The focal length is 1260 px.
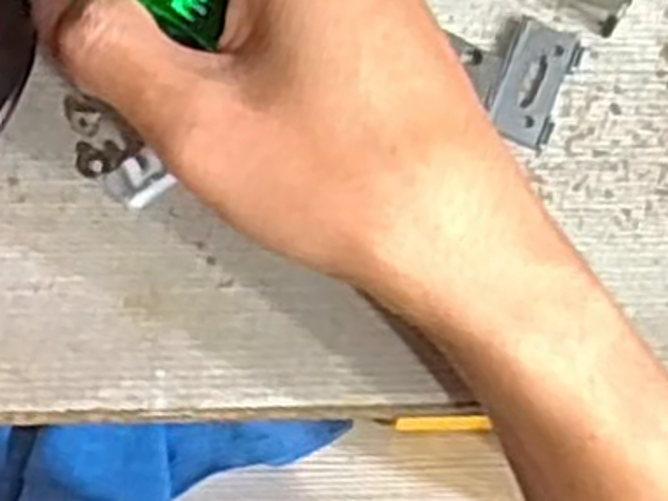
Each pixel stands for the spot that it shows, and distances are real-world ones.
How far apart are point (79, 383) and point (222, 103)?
9.8cm

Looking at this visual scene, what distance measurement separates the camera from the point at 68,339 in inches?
13.34

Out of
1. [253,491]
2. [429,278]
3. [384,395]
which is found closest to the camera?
[429,278]

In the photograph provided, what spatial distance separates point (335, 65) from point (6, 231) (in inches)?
4.83

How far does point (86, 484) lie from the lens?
57.7 centimetres

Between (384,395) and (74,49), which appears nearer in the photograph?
(74,49)

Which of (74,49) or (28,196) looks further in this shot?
(28,196)

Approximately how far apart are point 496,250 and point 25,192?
146mm

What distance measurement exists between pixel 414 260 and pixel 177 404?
0.093m

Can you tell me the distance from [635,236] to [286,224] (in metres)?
0.124

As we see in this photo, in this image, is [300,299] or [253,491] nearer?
[300,299]

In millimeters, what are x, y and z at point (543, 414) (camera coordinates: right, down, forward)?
(47, 37, 283)

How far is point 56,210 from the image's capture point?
352 mm

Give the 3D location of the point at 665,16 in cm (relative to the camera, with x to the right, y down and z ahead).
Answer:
(10.2, -7.2, 38.4)

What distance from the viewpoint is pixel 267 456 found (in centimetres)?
59.6

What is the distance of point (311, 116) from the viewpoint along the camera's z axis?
0.900 ft

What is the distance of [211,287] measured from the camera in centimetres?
34.6

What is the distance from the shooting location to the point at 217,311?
1.125ft

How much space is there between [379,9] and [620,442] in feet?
0.365

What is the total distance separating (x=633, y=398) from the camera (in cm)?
28.2

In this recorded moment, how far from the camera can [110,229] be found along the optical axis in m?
0.351

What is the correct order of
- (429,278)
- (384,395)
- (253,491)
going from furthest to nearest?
(253,491), (384,395), (429,278)

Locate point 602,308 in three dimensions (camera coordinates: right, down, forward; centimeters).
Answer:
(6.1, 1.3, 28.5)
